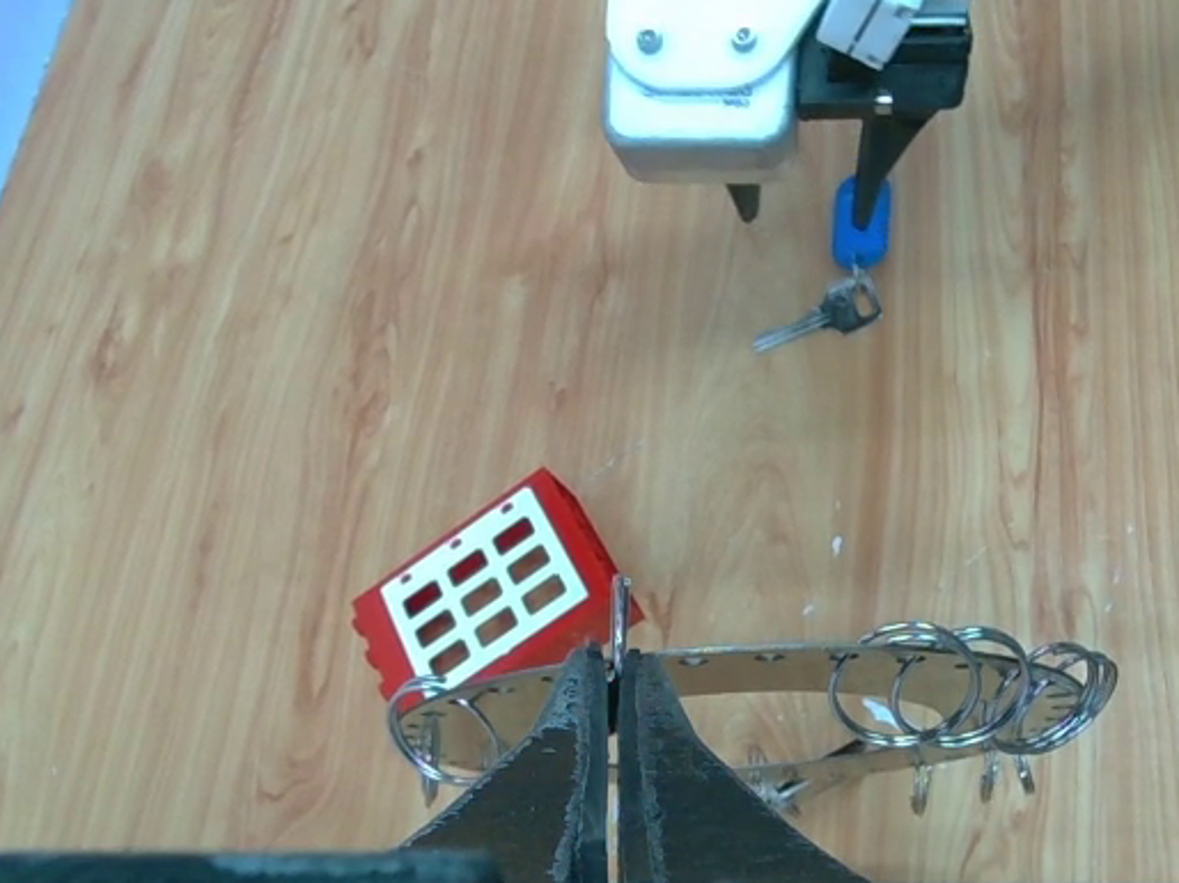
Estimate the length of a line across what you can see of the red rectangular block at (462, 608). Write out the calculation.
Real size: about 10.2 cm
Endpoints: (368, 656), (600, 540)
Apparent size = sqrt((600 - 368)^2 + (656 - 540)^2) = 259 px
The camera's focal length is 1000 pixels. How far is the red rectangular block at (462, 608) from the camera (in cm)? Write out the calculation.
Distance from the camera = focal length * real size / apparent size = 1000 * 10.2 / 259 = 39.4 cm
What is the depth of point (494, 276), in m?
0.470
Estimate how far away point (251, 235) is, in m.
0.546
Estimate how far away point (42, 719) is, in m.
0.482
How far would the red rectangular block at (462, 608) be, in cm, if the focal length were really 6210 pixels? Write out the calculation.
Distance from the camera = focal length * real size / apparent size = 6210 * 10.2 / 259 = 244.6 cm
